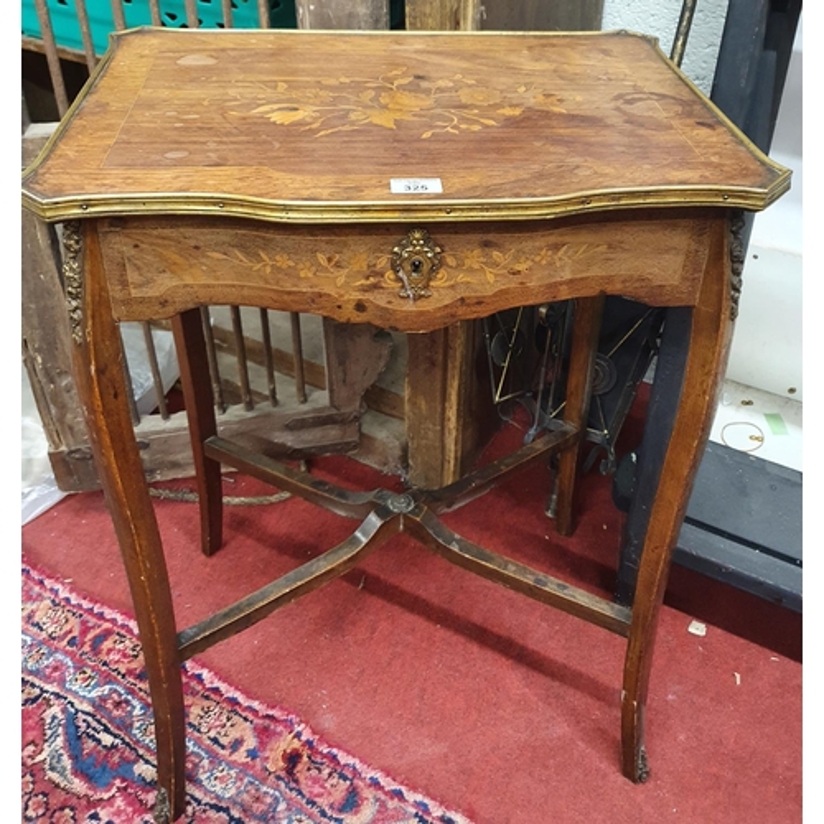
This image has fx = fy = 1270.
distance from the curved table leg @ (676, 486) to the table top @ (393, 127) - 406 mm
nearer the camera, the curved table leg @ (676, 486) or the brass edge molding @ (406, 210) - the brass edge molding
the drawer len - 478 mm
max dimension of the brass edge molding @ (406, 210) - 580 mm
